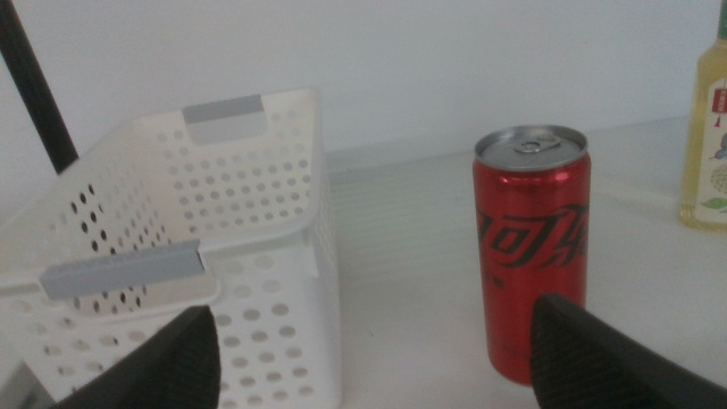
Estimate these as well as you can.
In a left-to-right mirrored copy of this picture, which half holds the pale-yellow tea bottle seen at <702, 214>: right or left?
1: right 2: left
2: left
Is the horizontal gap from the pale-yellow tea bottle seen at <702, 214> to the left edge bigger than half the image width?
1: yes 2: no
1: yes
